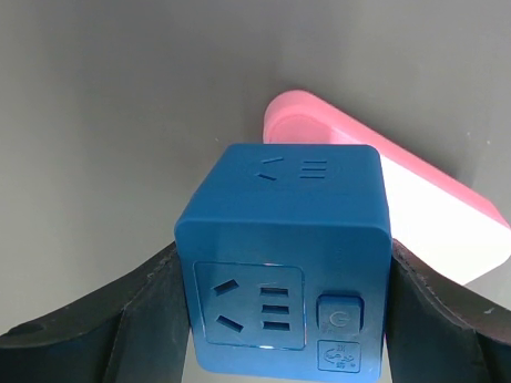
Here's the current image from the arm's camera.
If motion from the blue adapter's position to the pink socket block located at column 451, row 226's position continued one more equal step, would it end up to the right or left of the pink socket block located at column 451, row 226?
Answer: right
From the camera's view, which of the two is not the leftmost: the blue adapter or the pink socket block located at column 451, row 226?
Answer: the pink socket block
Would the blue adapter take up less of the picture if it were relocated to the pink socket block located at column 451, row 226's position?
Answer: yes
